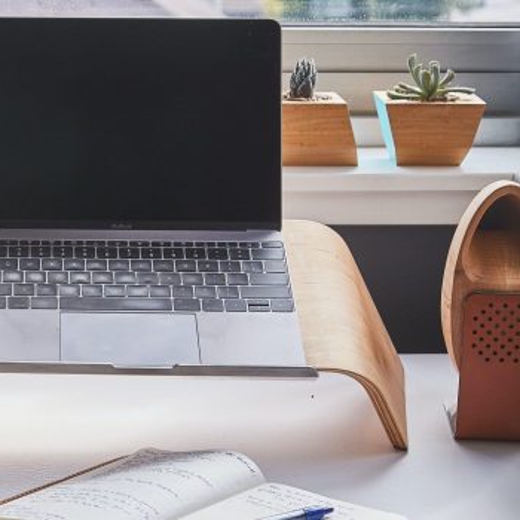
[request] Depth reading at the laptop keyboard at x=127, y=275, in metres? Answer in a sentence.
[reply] Its depth is about 1.80 m.
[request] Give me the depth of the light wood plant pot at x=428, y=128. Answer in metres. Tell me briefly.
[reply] Close to 2.07 m.
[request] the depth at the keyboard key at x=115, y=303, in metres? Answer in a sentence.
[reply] I'd estimate 1.77 m.
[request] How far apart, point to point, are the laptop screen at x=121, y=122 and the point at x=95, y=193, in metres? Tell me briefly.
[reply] About 0.07 m, straight-line.
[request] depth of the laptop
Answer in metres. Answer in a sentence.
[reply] I'd say 1.86 m.
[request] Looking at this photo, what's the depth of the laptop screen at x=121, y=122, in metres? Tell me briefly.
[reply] 1.86 m or so.
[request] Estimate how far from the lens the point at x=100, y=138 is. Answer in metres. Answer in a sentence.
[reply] Its depth is about 1.86 m.
